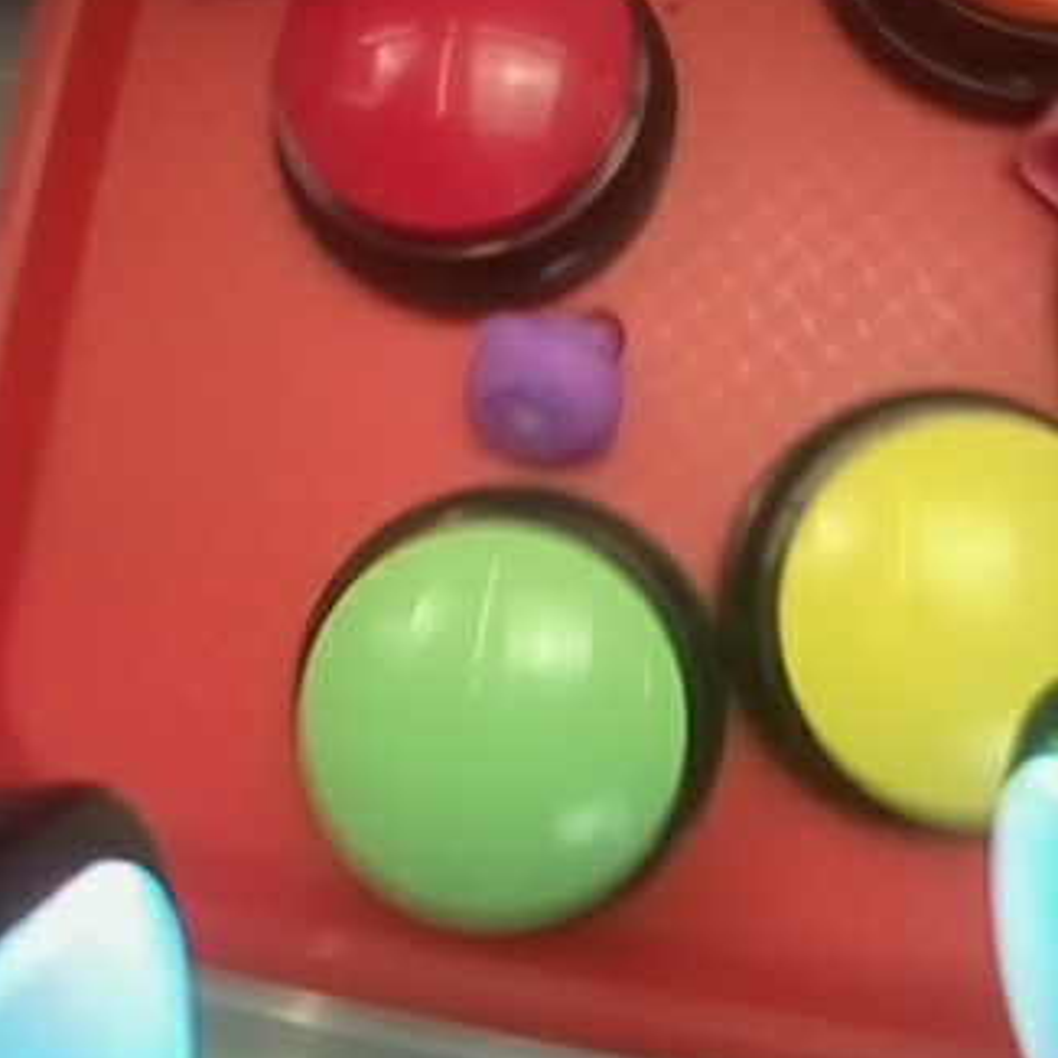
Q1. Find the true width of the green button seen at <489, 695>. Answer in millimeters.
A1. 69 mm

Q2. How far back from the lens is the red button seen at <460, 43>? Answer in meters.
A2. 0.197 m

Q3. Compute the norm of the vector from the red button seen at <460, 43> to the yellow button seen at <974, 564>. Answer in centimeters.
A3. 13.2 cm

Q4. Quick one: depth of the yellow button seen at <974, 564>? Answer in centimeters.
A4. 18.4 cm

